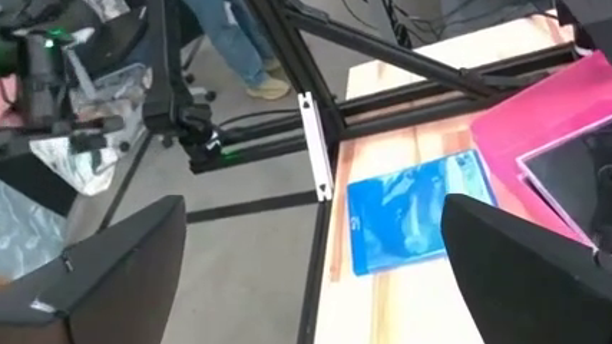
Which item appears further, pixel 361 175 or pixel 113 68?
pixel 113 68

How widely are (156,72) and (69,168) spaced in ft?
7.491

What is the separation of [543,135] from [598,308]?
54.6 cm

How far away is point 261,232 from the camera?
1.908 meters

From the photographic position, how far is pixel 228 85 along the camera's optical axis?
284.7 centimetres

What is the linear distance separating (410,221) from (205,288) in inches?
56.32

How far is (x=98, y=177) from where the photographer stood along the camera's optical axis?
9.235 ft

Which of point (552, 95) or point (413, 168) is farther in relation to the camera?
point (413, 168)

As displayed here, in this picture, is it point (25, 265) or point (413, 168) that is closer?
point (413, 168)

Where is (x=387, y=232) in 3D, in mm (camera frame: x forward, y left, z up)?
(567, -96, -71)

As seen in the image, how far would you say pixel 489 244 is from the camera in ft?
0.299

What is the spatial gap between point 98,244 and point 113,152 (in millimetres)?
3051

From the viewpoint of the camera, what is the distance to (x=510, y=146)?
55.8 cm

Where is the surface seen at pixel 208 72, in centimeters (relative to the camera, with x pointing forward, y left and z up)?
(310.4, 66.6, 67.9)

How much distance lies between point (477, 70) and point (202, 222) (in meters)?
1.661

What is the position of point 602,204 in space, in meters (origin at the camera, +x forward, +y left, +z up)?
(0.466, -0.286, -0.030)

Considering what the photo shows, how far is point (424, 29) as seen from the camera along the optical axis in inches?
78.09

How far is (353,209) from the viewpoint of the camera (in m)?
0.611

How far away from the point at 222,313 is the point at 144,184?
111.1cm

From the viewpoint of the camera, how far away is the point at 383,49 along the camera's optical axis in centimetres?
59.3

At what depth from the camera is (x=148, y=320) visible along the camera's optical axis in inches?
3.27

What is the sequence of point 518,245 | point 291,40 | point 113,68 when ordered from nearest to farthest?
point 518,245, point 291,40, point 113,68

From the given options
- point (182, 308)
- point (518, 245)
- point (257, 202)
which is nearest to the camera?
point (518, 245)
